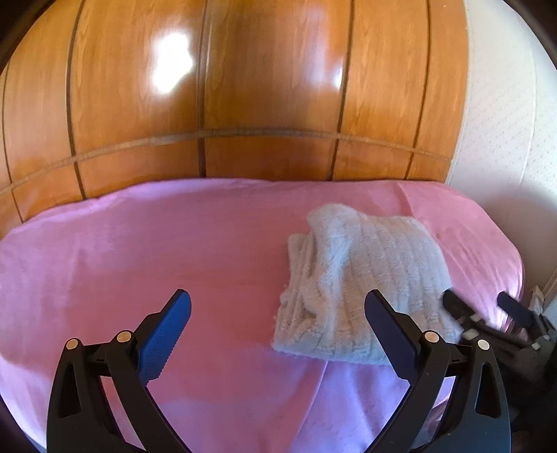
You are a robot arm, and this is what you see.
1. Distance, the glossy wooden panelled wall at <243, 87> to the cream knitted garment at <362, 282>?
50.5 cm
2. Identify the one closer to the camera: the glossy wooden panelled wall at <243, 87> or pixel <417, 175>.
the glossy wooden panelled wall at <243, 87>
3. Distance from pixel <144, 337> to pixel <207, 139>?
54.2 cm
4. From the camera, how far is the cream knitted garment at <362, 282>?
22.7 cm
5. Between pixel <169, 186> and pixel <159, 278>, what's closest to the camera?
pixel <159, 278>
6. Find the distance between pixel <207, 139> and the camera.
50.8 cm
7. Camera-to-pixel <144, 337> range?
6.5 cm
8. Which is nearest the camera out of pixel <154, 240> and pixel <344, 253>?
pixel <344, 253>
